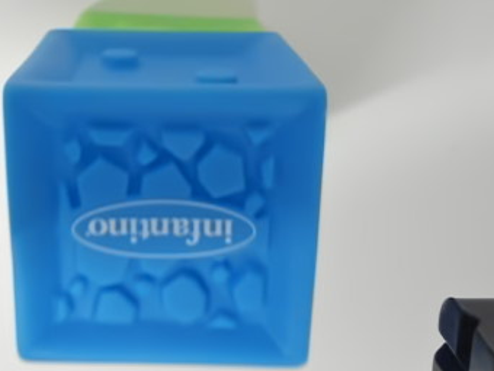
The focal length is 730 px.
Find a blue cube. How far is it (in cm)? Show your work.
Location: (167, 149)
Opposite edges: (9, 194), (318, 199)
Span in pixels = √((318 − 9)² + (199 − 194)²) = 309 px
Physical span ≈ 5.3 cm
Distance = focal length × physical span ÷ span in pixels = 730 × 5.3 ÷ 309 = 12.5 cm
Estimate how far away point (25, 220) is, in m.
0.127
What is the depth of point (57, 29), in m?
0.216
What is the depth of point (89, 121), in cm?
12.3
